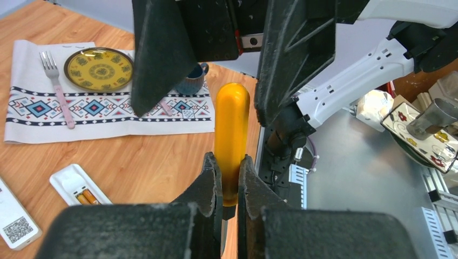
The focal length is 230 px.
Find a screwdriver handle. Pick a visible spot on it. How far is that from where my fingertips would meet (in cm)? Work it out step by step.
Where the fingertips would meet: pixel (230, 159), depth ~ 14.9 cm
Screwdriver handle: pixel (233, 97), depth ~ 11.0 cm
Ahead = object depth - fingertip depth = 11.0 - 14.9 = -3.9 cm
Right of the fingertips ~ 0.1 cm
Down from the fingertips ~ -3.4 cm
Distance = sqrt(ahead**2 + right**2 + down**2) = sqrt((-3.9)**2 + 0.1**2 + (-3.4)**2) = 5.2 cm
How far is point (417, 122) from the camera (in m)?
0.716
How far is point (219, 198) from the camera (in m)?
0.081
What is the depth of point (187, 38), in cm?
17.8
